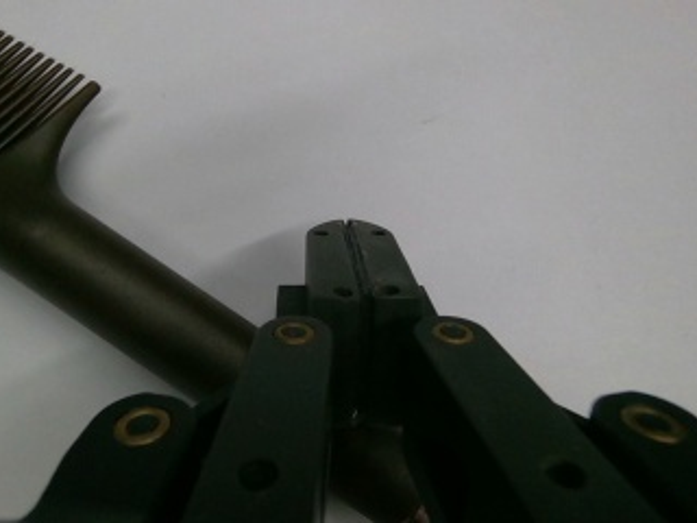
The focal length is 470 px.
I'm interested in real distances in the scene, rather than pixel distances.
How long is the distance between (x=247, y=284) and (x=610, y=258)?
107 millimetres

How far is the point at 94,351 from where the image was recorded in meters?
0.10

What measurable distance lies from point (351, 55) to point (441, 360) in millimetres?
105

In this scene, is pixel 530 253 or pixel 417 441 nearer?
pixel 417 441

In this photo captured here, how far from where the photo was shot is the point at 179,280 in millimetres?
88

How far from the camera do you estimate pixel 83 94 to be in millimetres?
99

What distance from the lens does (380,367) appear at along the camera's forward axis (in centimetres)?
7.8

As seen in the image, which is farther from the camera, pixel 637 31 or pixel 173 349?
pixel 637 31

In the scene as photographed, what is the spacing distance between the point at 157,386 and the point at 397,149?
0.09m

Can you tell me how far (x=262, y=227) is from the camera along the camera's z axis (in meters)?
0.12

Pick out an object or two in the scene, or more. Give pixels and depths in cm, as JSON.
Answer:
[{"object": "comb", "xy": [38, 234], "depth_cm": 8.3}]

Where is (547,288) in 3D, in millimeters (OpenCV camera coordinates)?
(55, 8, 136)

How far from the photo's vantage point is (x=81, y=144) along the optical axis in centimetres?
10.9

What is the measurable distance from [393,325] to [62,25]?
115mm

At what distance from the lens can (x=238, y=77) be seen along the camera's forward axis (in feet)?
0.41

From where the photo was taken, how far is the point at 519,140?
14.8 centimetres

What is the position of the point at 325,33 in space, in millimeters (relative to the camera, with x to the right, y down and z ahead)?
(-7, -67, 139)

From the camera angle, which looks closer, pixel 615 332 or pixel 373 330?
pixel 373 330
